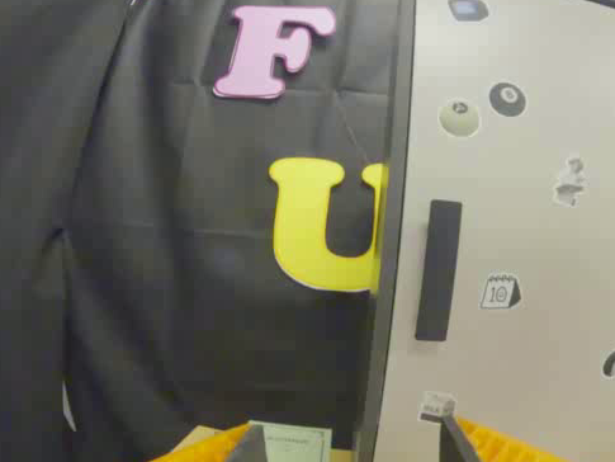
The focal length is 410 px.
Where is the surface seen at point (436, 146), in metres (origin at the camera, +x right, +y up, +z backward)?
(0.126, 0.095, -0.375)

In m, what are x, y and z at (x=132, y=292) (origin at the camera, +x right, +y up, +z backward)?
(-0.416, -0.164, -0.887)

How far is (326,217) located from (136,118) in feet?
1.81

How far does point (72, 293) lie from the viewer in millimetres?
865

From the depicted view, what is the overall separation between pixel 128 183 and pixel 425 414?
2.730 ft

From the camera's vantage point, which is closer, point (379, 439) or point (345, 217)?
point (379, 439)

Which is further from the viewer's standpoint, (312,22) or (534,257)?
(312,22)

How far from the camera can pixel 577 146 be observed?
35.0 centimetres

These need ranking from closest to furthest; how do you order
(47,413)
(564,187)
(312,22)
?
(564,187), (47,413), (312,22)

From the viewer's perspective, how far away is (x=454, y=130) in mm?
372

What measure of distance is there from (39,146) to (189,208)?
40.3 cm

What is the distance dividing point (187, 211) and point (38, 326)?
471 millimetres

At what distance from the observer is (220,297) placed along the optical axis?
0.88m

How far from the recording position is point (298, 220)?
87.4cm

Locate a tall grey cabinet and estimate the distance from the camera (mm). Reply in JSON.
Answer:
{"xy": [547, 269], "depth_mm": 353}

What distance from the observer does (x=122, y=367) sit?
0.87m

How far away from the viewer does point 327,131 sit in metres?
0.91

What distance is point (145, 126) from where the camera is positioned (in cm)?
92.0

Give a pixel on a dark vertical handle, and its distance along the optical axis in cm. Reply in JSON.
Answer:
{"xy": [438, 269], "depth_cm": 34.5}
